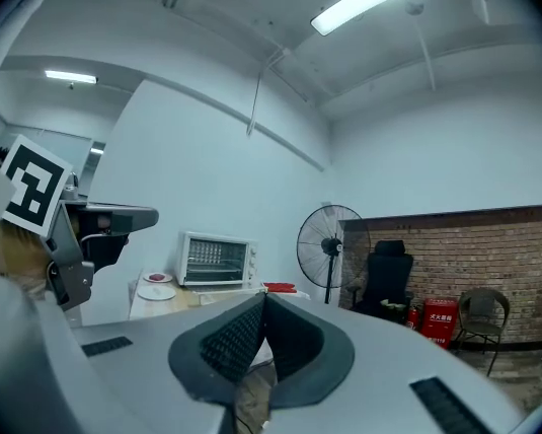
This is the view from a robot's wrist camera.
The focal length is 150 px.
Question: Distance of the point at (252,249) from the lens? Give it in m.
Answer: Approx. 0.85 m

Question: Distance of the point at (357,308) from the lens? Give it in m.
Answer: Approx. 1.28 m

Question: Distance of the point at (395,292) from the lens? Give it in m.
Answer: Approx. 1.22 m

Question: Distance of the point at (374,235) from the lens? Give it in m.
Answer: Approx. 1.69 m

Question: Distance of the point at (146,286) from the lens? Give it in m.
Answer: Approx. 0.49 m

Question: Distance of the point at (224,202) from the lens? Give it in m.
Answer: Approx. 1.16 m

